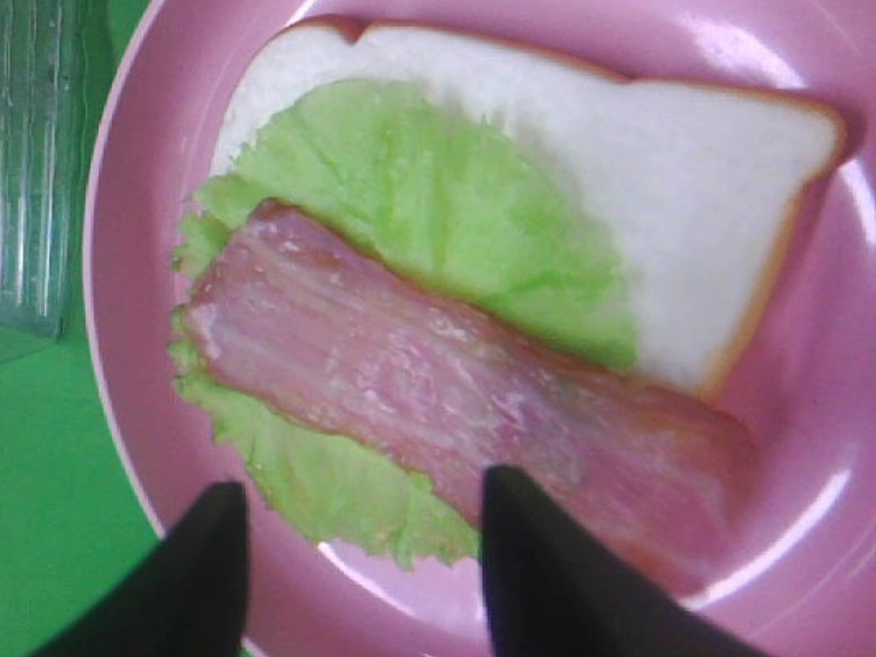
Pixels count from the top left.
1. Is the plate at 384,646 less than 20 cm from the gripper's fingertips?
Yes
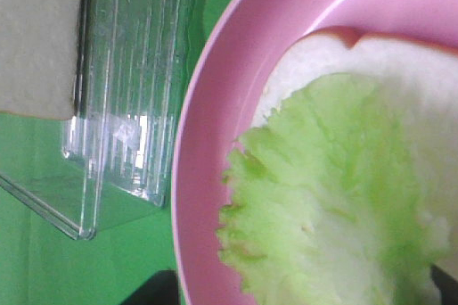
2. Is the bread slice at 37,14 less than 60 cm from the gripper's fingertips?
Yes
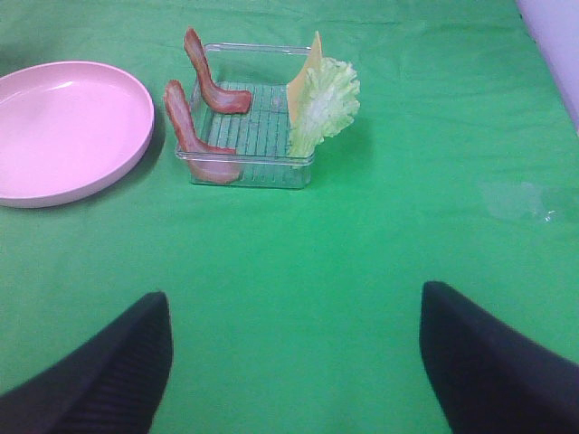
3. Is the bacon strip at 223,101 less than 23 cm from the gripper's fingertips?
No
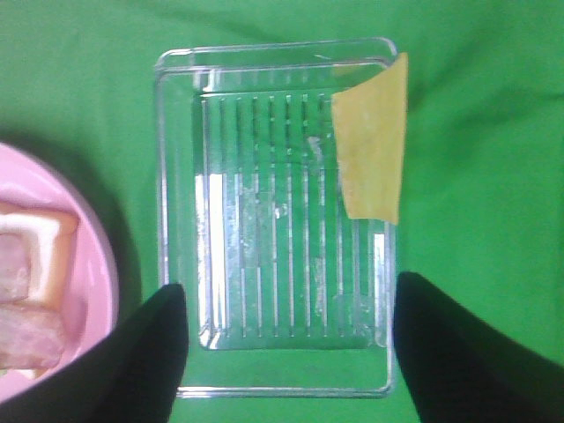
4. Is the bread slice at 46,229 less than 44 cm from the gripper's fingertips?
Yes
